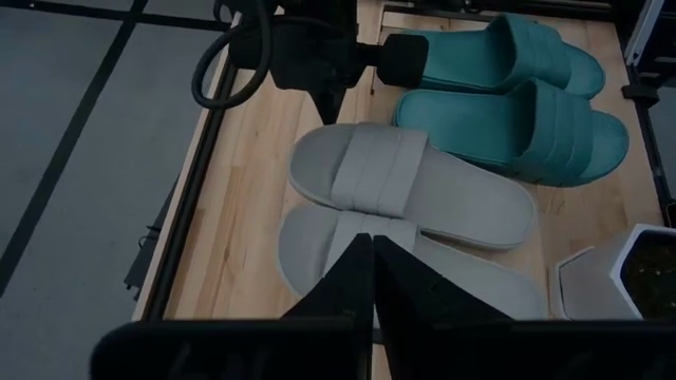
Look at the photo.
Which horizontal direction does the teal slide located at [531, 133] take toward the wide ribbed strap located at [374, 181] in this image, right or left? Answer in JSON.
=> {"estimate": "left"}
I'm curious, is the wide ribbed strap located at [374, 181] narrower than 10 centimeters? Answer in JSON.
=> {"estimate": true}
